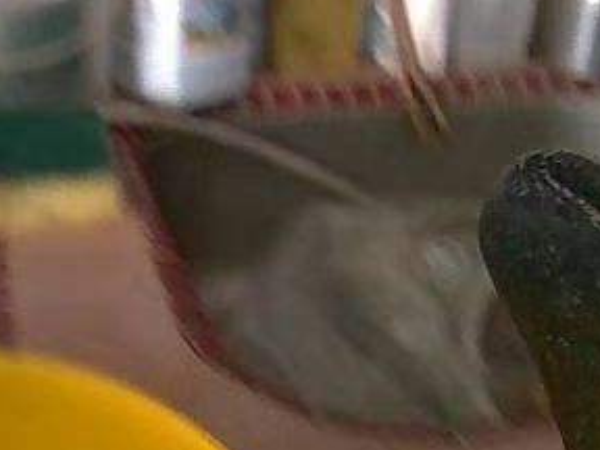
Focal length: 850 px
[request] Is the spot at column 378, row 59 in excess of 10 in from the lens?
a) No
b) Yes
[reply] b) Yes
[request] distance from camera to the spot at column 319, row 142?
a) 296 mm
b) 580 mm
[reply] b) 580 mm
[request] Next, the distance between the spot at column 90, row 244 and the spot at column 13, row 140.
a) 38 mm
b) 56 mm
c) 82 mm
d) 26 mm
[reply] c) 82 mm
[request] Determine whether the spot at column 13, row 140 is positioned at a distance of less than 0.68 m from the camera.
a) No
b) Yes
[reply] b) Yes
